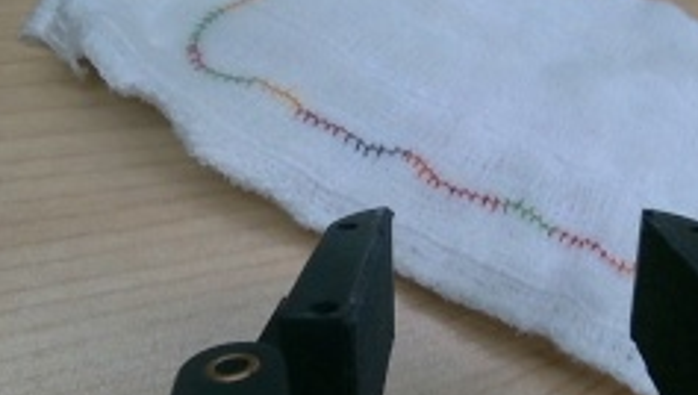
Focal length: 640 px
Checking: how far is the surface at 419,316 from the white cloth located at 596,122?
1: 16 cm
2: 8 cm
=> 2
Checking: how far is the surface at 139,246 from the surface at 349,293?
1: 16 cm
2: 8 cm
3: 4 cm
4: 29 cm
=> 2
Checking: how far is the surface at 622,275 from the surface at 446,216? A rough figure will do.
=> 4 cm
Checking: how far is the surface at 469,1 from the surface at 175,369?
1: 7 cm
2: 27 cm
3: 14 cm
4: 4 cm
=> 3
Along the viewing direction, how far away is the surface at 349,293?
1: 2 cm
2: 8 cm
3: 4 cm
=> 2
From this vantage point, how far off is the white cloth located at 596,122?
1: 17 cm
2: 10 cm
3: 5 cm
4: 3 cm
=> 1
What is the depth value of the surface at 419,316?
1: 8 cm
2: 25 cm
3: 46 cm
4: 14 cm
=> 4
